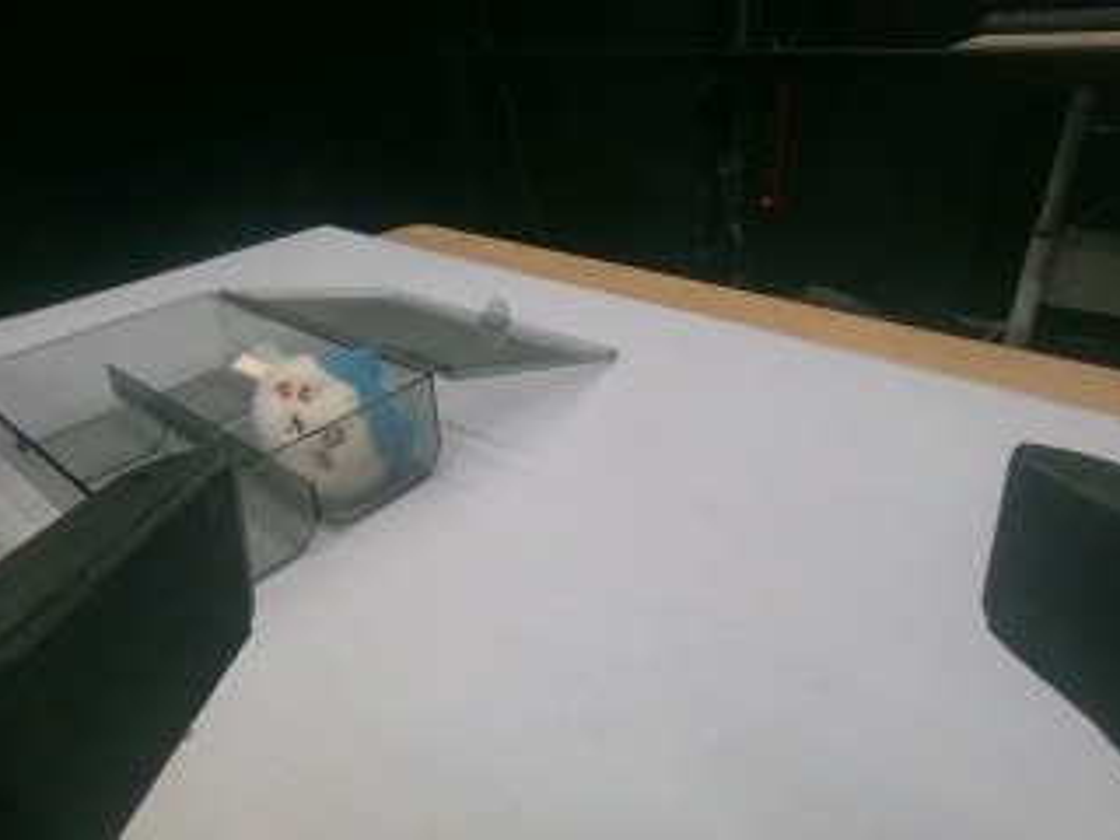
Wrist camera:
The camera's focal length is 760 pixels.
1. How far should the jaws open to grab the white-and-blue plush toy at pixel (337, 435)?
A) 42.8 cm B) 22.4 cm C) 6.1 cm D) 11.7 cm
C) 6.1 cm
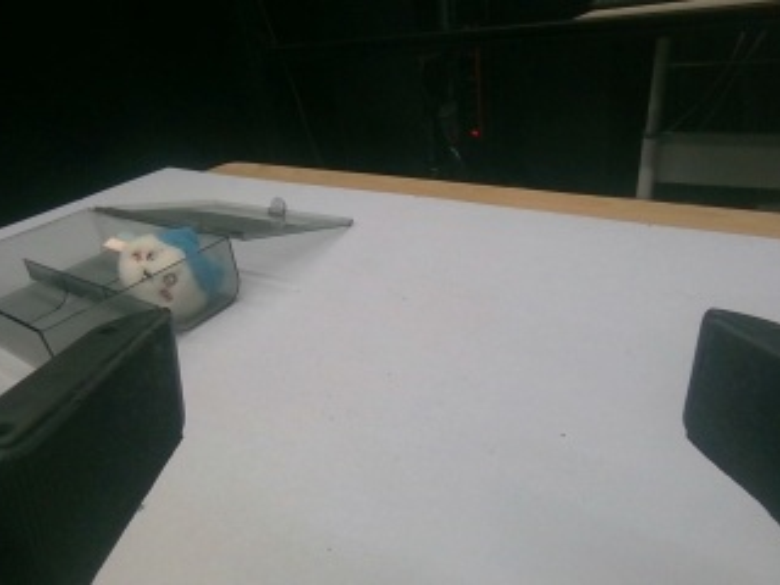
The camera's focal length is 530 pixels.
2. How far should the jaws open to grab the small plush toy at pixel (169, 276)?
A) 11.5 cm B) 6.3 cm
B) 6.3 cm
